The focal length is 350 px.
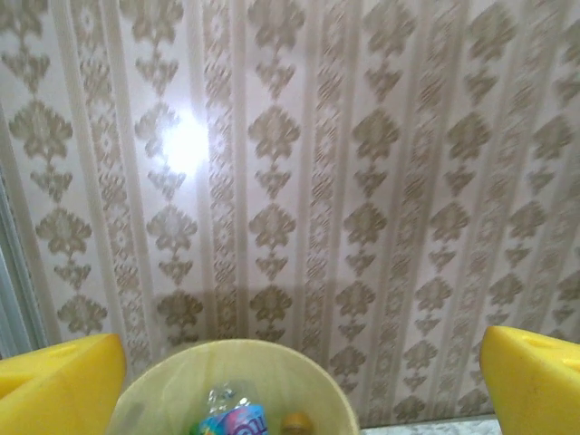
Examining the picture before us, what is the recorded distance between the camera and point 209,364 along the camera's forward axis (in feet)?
1.508

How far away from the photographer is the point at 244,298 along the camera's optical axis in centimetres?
55.8

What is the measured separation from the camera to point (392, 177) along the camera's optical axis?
1.692ft

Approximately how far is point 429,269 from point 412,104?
27.2 centimetres

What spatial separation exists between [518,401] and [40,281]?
0.587 m

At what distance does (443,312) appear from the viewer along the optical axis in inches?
24.76

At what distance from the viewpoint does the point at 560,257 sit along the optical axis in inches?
24.43

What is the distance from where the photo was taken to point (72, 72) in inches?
16.03

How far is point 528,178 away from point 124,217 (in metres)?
0.607

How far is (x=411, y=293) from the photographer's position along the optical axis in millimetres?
602

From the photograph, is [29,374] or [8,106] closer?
[29,374]

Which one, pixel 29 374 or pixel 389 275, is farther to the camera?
pixel 389 275

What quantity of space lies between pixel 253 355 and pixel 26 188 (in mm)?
366

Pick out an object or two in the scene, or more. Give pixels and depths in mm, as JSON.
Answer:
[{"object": "bin", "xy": [136, 399], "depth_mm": 418}, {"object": "bottles", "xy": [231, 419], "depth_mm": 420}]

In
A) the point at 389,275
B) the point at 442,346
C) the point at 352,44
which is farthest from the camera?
the point at 442,346

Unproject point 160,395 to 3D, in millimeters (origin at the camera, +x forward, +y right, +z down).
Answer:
(436, -165, 221)

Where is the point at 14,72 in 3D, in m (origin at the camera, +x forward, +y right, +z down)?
(0.399, -0.318, -0.165)

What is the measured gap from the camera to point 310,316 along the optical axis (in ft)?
1.936
